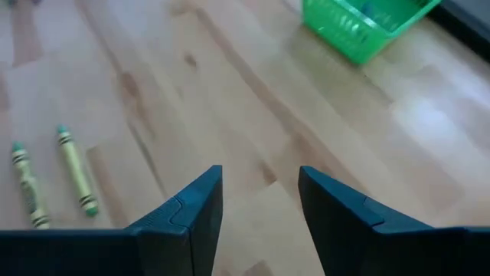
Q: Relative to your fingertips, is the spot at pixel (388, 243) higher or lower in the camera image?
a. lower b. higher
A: a
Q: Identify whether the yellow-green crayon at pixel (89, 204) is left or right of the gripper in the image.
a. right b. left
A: b
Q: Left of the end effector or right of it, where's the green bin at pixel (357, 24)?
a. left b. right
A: b
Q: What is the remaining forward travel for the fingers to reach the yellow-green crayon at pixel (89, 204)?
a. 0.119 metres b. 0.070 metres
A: b
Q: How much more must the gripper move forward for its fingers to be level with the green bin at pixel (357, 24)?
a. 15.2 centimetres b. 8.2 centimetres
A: a
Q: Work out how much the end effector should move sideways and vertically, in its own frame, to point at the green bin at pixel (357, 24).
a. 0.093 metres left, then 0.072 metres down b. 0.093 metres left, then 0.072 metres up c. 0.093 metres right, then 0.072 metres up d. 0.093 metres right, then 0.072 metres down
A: c
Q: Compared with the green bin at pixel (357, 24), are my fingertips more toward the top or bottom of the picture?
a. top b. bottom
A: b
